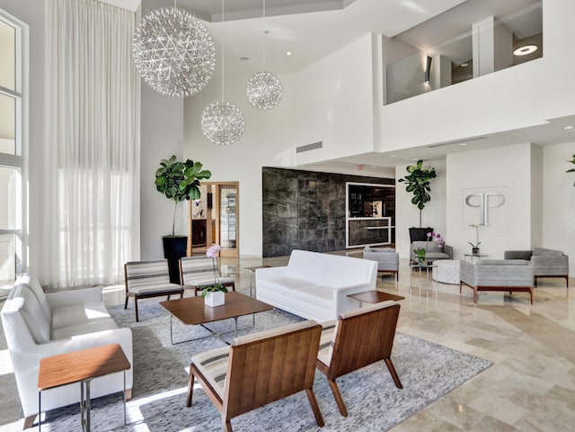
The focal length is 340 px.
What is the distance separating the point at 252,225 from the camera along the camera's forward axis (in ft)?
36.2

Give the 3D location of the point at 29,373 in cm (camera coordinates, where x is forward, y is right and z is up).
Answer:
(237, -180, -109)

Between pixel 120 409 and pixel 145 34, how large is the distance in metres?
3.46

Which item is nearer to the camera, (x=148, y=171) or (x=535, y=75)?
(x=535, y=75)

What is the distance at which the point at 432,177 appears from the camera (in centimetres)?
1009

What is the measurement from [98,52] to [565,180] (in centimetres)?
1040

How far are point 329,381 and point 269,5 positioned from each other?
7883 mm

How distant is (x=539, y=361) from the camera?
3385mm

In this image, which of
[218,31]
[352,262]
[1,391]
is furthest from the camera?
[218,31]

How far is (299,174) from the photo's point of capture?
1167 centimetres

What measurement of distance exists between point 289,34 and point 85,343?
804cm

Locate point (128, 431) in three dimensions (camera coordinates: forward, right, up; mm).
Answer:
(2305, -1082, -1460)

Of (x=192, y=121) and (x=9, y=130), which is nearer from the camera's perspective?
(x=9, y=130)

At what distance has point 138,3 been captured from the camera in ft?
22.7

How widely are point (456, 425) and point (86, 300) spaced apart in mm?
4011

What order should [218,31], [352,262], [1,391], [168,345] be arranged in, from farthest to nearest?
[218,31] > [352,262] > [168,345] > [1,391]

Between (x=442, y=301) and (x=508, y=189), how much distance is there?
3794 mm

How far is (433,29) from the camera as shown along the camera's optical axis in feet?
27.8

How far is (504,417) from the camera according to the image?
2469 millimetres

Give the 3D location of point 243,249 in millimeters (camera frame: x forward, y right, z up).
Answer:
(11078, -1421, -1099)

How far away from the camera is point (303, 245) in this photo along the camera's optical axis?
1178 cm

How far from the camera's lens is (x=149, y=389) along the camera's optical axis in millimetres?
2861

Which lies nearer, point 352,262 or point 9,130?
point 352,262
